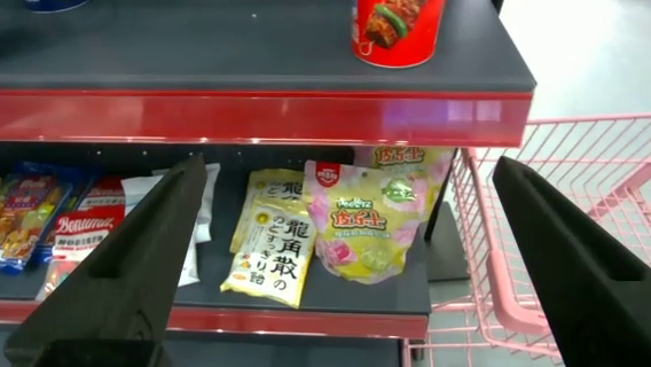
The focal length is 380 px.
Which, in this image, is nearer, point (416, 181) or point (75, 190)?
point (416, 181)

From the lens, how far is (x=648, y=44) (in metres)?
2.029

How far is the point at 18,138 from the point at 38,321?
29.6cm

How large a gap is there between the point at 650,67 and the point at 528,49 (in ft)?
1.902

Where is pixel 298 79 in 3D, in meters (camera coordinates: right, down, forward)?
(-0.019, -0.075, 0.268)

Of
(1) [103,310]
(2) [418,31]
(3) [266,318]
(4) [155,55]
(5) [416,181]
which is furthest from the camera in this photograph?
(3) [266,318]

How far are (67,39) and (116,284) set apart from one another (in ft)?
1.122

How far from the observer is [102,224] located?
64.5 centimetres

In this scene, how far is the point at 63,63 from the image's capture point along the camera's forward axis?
290mm

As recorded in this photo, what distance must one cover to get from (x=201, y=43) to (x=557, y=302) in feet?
1.019

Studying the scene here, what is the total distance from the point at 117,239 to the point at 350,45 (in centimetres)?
26.1

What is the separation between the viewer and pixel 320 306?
2.000 feet

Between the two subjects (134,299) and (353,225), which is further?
(353,225)

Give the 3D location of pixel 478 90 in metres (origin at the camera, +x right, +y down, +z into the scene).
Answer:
(0.111, -0.067, 0.269)

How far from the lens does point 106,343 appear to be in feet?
0.202

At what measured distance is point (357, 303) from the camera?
0.617 metres

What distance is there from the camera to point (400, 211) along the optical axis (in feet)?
1.712

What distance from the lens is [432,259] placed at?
120.0cm

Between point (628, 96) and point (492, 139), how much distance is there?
2017 mm

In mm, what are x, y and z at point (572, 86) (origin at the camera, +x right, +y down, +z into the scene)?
(1210, -474, 1824)

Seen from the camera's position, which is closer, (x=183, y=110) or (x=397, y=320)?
(x=183, y=110)

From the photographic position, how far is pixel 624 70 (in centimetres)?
188.9

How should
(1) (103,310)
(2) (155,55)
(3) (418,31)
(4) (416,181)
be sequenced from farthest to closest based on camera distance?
(4) (416,181) > (2) (155,55) > (3) (418,31) > (1) (103,310)
